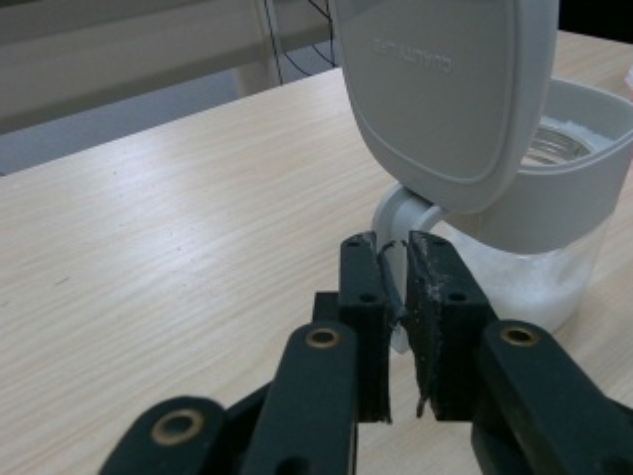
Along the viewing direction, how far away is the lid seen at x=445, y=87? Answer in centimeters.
Depth: 11.5 cm.
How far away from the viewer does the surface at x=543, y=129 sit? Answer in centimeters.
It's roughly 18.7 cm from the lens.
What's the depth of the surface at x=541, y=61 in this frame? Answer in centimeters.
Estimated at 9.2 cm.
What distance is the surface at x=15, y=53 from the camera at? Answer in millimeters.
About 1317 mm from the camera.
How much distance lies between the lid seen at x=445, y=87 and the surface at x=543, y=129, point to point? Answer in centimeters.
About 9.9 cm apart.
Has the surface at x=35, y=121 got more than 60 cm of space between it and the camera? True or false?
True
